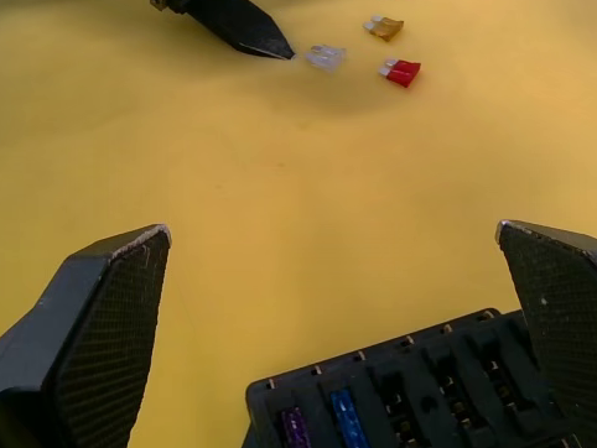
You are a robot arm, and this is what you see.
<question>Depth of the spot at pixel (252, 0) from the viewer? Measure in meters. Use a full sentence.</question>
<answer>From the lens, the spot at pixel (252, 0) is about 0.298 m away.</answer>
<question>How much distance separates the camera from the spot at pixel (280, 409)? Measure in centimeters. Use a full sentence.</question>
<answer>From where the picture was taken, the spot at pixel (280, 409) is about 15.2 cm away.</answer>
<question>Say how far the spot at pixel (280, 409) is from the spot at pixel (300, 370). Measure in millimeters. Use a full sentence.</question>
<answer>A straight line from the spot at pixel (280, 409) to the spot at pixel (300, 370) would be 14 mm long.</answer>
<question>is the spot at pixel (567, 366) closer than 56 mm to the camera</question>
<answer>nope</answer>
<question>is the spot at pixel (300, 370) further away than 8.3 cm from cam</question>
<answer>yep</answer>
